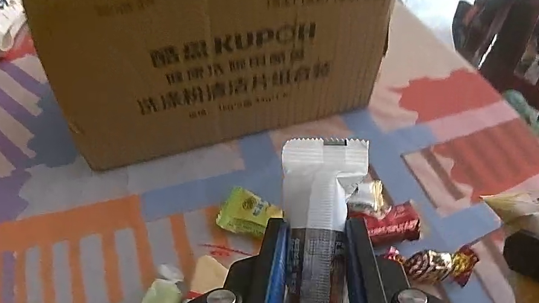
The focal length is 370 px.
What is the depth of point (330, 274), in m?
0.106
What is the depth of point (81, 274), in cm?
18.7
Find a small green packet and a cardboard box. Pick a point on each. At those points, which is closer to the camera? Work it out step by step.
Small green packet: at (244, 213), depth ≈ 22.1 cm
Cardboard box: at (187, 25), depth ≈ 18.8 cm
Comparison: 18.8 < 22.1
Closer: cardboard box
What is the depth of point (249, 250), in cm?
21.6
